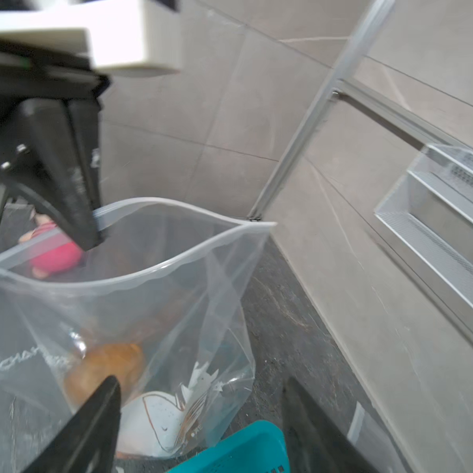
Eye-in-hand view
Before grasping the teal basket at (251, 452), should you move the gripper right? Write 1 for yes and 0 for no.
1
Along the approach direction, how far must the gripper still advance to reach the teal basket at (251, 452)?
5.3 inches
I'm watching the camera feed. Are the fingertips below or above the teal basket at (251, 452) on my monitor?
above
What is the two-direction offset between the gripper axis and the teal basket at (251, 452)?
right 2.4 inches / down 12.3 inches
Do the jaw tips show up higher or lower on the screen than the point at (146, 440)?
higher
